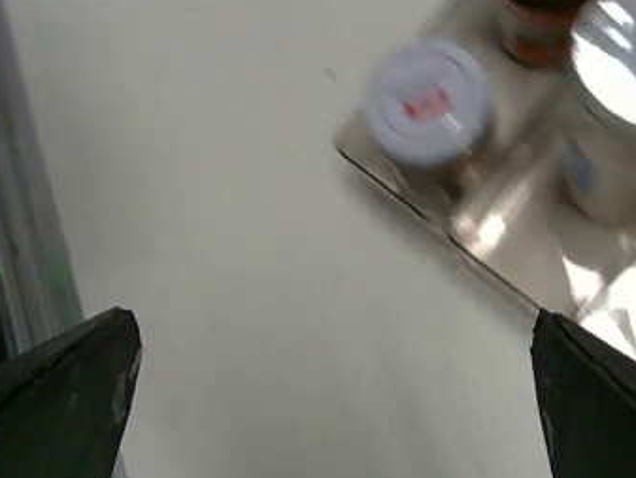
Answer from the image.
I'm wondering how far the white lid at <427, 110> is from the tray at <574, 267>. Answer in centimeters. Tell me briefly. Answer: Just about 12.8 centimeters.
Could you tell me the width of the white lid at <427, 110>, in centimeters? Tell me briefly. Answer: About 6.0 centimeters, judging by the image.
